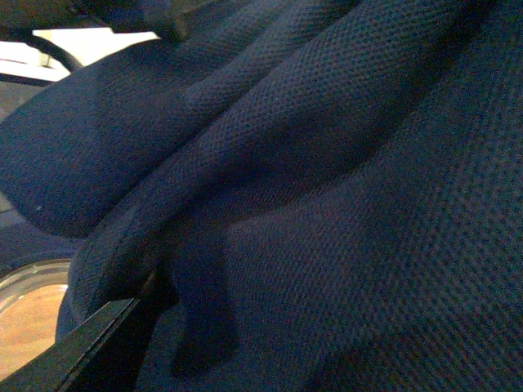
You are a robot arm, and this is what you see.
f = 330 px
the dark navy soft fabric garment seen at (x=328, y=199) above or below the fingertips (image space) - Above
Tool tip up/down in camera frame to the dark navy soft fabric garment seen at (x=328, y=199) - Up
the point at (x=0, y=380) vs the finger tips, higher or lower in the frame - Lower
